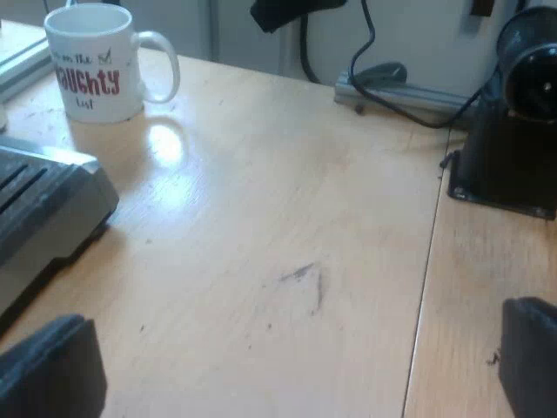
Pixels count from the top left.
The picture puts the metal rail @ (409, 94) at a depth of 0.588 meters.
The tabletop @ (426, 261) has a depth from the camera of 0.412 meters.
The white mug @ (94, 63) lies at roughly 0.502 meters from the camera.
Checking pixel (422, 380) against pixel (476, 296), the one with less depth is pixel (422, 380).
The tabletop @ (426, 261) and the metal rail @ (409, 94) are 0.247 meters apart.
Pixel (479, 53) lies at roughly 0.571 meters from the camera.
